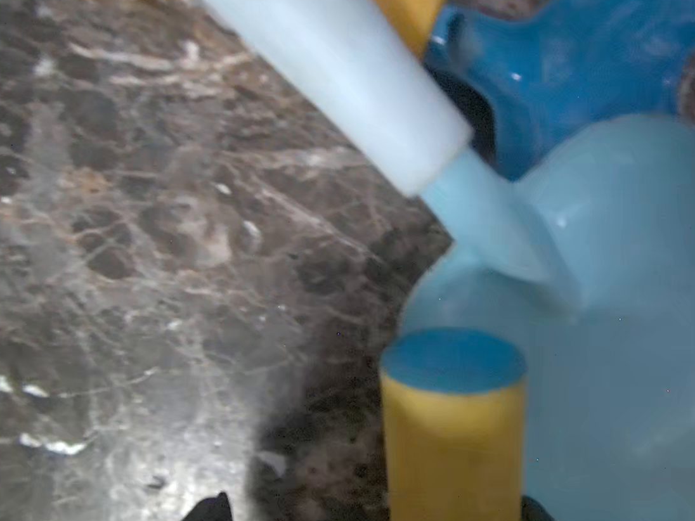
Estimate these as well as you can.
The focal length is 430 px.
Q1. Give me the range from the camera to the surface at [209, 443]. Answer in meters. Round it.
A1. 0.11

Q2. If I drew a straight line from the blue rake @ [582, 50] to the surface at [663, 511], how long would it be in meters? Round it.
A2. 0.10

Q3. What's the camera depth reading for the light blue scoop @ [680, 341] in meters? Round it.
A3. 0.08

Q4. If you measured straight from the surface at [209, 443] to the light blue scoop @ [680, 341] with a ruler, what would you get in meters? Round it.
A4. 0.11

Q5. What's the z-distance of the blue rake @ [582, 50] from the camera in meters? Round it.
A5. 0.09

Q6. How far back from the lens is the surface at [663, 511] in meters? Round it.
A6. 0.09

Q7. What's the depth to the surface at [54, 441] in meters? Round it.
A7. 0.11

